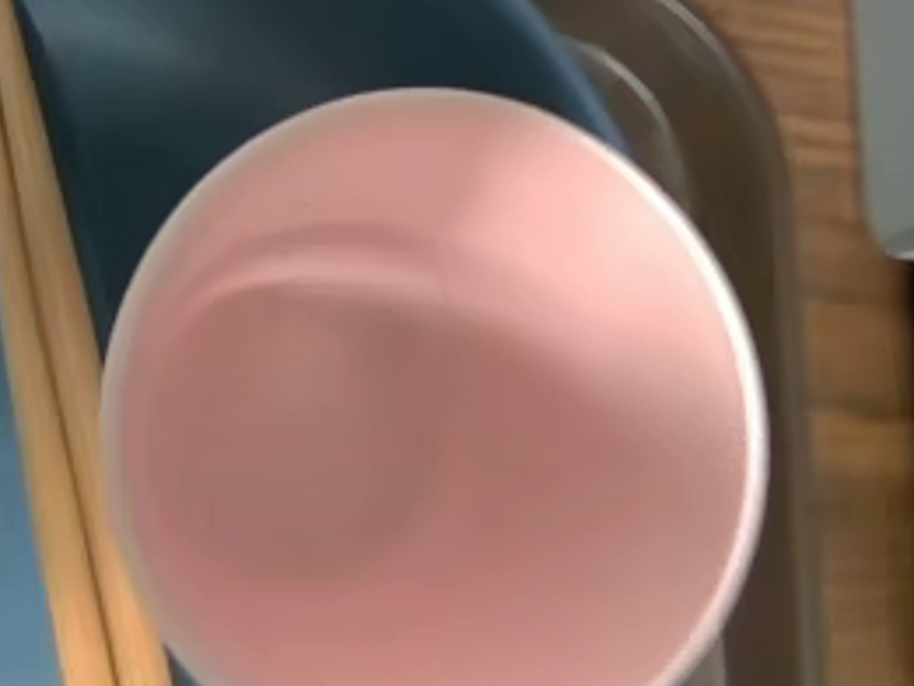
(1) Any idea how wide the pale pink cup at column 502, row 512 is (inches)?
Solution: 3.0 inches
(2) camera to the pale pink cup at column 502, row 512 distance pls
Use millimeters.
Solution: 154 millimeters
